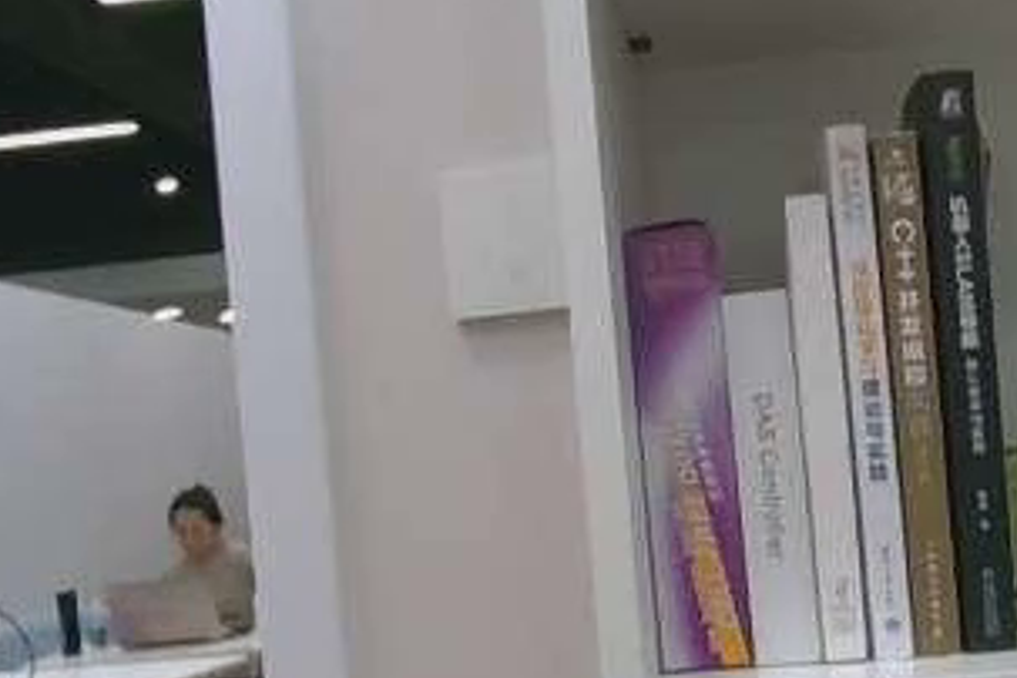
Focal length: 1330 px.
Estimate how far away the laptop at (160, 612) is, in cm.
444.6
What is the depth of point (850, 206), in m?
0.587
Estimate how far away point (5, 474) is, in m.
4.821
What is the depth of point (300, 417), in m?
0.798
